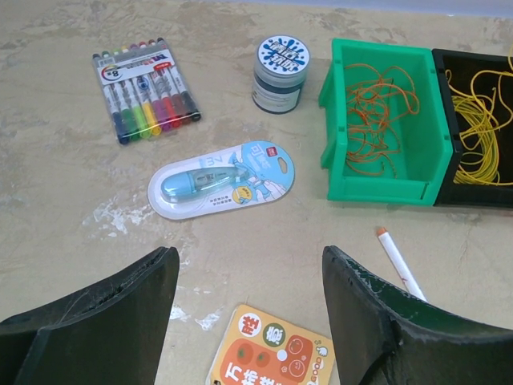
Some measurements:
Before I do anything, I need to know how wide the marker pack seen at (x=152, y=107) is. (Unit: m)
0.096 m
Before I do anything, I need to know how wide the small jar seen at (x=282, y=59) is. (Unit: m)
0.060 m
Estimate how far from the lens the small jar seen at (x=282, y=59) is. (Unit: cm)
38.9 cm
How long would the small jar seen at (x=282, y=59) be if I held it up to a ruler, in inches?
3.6 in
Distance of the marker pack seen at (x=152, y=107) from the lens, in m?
0.415 m
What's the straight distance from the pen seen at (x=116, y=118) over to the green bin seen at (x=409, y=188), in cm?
34.4 cm
